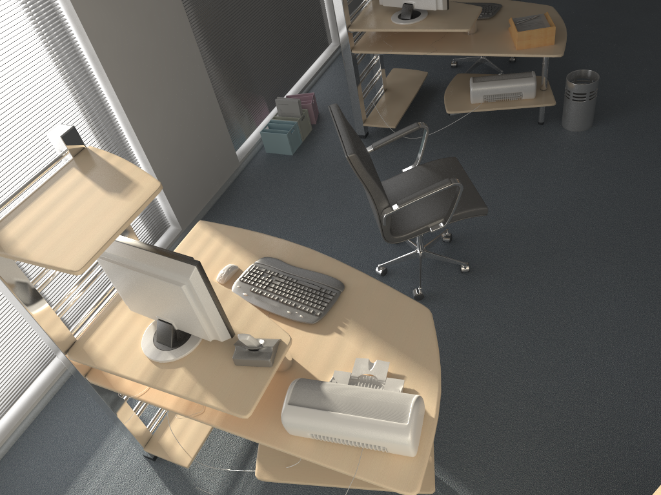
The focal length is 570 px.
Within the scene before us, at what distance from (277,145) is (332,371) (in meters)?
2.76

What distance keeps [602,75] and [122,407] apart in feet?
13.8

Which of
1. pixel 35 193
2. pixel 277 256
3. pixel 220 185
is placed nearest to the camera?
pixel 35 193

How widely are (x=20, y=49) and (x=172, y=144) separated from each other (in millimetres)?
1106

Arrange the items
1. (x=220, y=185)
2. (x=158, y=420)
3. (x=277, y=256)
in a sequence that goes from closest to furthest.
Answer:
1. (x=277, y=256)
2. (x=158, y=420)
3. (x=220, y=185)

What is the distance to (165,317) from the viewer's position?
2075mm

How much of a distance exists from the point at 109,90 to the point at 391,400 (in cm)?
251

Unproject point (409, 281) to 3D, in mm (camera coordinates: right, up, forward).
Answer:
(459, -201, 3325)

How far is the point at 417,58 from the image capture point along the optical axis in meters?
5.31

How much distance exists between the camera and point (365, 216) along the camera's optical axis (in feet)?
12.6

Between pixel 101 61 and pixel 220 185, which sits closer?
pixel 101 61

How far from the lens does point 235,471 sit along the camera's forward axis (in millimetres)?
2674

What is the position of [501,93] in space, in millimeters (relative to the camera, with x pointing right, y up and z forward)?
(1179, 1059, 3939)

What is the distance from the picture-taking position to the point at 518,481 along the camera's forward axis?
240cm

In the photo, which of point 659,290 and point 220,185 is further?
point 220,185

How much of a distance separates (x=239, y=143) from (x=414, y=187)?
6.41 feet

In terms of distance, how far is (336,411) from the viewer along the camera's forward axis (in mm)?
1808

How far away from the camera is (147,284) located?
6.39ft

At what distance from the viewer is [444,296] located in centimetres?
320

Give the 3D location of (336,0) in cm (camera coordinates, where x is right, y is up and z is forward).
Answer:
(4, 164, 379)

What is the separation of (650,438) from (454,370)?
2.88ft

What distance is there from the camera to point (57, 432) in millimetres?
3020

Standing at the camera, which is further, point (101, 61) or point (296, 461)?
point (101, 61)
